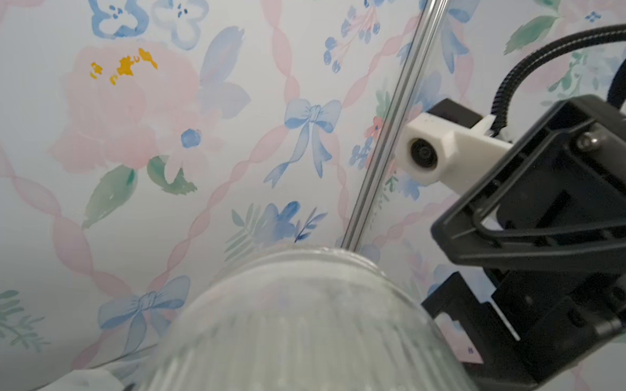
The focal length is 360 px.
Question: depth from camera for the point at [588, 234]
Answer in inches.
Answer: Somewhere near 4.5 in.

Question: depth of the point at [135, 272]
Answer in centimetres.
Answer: Depth: 52.4 cm.

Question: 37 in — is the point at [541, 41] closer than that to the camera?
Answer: Yes

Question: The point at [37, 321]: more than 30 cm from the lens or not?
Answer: Yes

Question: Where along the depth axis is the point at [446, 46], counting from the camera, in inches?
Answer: It's 29.2 in away.

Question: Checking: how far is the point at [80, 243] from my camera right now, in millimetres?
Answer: The depth is 451 mm.

